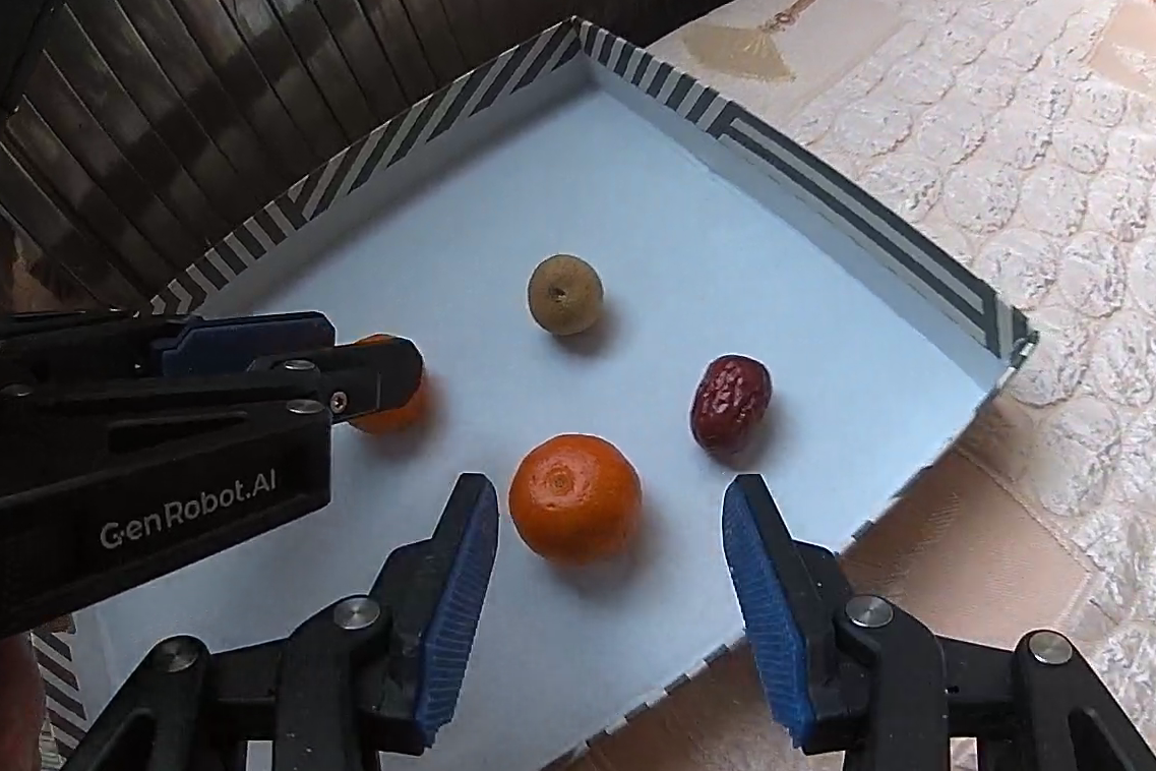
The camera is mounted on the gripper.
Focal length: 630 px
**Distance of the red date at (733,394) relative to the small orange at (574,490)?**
49 millimetres

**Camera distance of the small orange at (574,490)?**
148 millimetres

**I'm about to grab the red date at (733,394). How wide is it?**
19 millimetres

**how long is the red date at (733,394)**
27 millimetres

